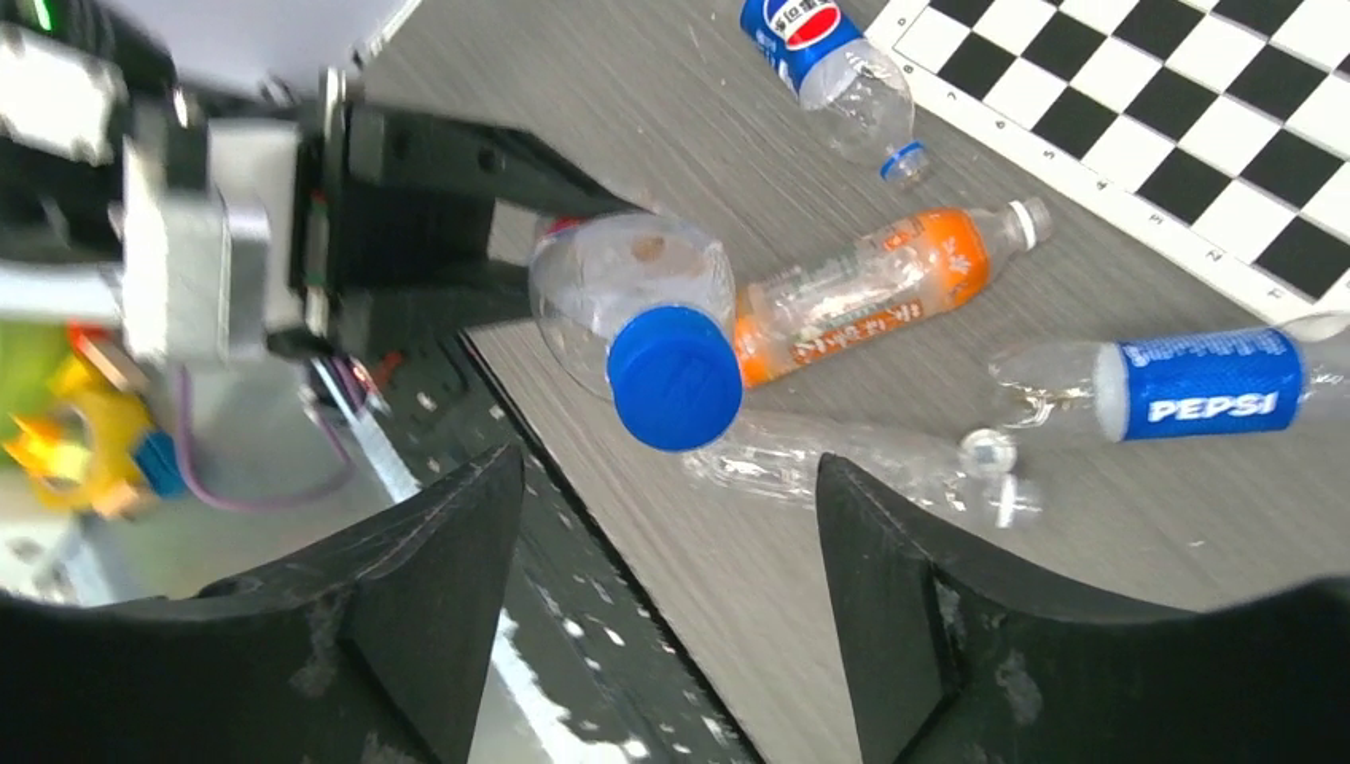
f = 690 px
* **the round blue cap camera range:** 0.153 metres
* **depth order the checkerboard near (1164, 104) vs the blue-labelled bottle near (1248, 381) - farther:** The checkerboard
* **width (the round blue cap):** 0.028 metres
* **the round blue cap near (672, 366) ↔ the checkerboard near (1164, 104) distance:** 0.430 metres
